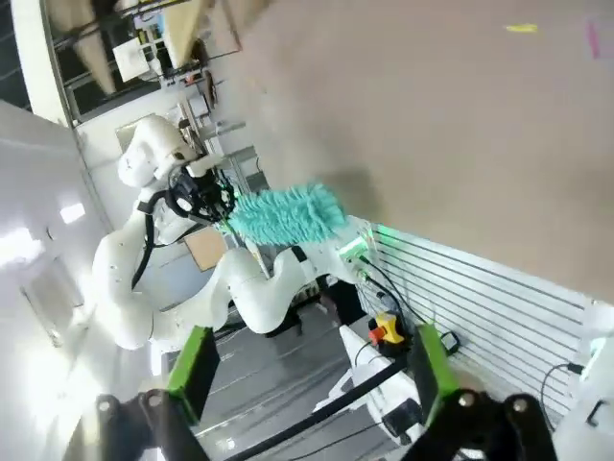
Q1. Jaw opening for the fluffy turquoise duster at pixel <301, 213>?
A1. 0.091 meters

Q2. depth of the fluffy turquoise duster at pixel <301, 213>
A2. 0.546 meters

